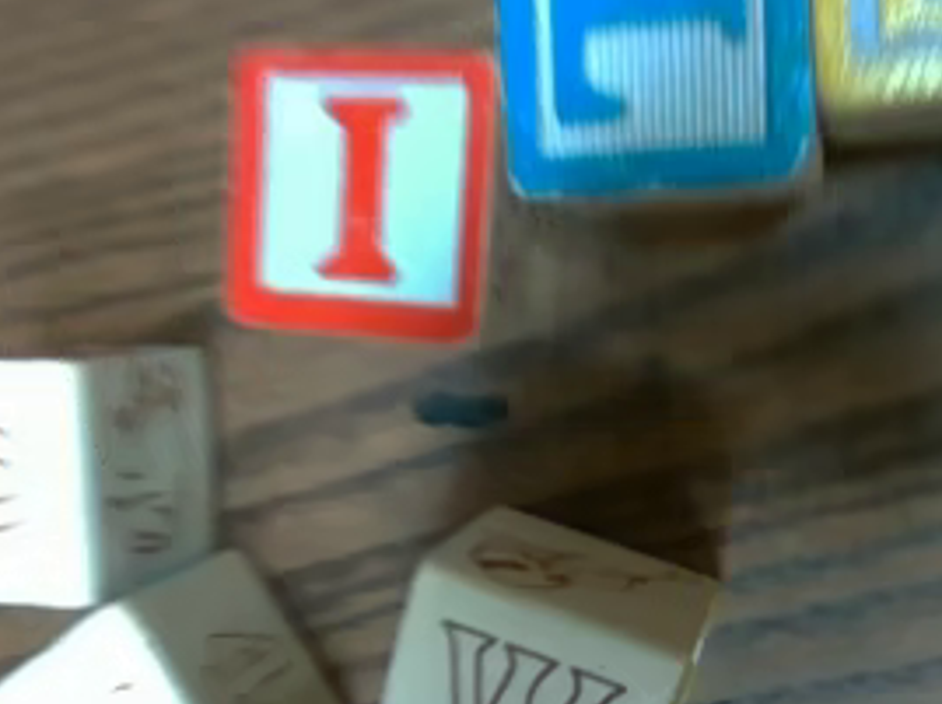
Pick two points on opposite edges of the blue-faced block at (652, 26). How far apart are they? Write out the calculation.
True span ≈ 3.0 cm
Edge pixels: (497, 37), (808, 16)
Span in the image = √((808 - 497)² + (37 - 16)²) = 312 px
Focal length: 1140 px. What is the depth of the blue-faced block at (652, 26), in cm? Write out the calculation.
Distance from the camera = focal length · true span / span in the image = 1140 · 3.0 / 312 = 11.0 cm
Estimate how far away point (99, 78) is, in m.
0.163
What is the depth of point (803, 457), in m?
0.138
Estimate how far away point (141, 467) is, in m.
0.146
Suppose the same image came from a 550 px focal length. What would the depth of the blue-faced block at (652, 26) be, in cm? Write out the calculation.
Distance from the camera = focal length · true span / span in the image = 550 · 3.0 / 312 = 5.3 cm
